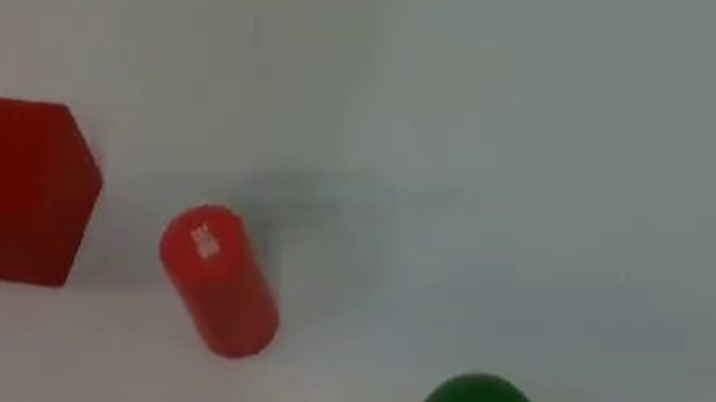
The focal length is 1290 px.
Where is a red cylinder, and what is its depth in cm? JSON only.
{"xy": [205, 245], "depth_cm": 42.3}
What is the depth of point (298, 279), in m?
0.485
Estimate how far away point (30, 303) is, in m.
0.482
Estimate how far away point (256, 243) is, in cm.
49.4
